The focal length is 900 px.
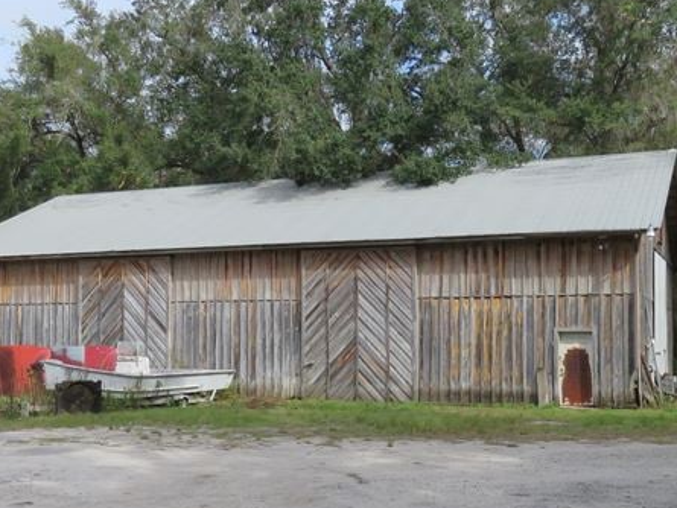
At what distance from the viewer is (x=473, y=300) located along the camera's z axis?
65.8ft

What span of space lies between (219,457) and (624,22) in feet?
76.1

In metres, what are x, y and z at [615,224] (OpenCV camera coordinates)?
(5.79, -0.62, 18.50)

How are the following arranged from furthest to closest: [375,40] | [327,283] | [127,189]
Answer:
[127,189] > [375,40] > [327,283]

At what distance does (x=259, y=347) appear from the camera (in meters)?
22.2

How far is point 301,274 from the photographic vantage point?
2184 cm

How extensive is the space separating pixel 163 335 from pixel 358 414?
7753 mm

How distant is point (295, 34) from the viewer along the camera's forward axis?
100 ft

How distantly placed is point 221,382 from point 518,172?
32.5 feet

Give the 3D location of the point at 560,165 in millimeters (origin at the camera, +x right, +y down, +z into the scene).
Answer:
(6059, -2417, 24285)

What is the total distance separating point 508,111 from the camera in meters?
28.6

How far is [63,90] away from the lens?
117ft

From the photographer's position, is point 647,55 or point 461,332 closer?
point 461,332

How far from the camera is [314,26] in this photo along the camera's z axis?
30.3 m

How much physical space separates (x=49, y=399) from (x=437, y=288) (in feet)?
28.3

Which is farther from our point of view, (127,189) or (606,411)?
(127,189)

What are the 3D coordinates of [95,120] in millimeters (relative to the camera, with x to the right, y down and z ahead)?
(-9564, -5210, 36418)

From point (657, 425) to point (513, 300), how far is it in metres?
5.17

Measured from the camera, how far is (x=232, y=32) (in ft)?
107

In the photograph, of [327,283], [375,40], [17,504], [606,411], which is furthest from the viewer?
[375,40]

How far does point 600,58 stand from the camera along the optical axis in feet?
99.3

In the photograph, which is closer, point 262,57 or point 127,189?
point 262,57

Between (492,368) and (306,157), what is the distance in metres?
9.38
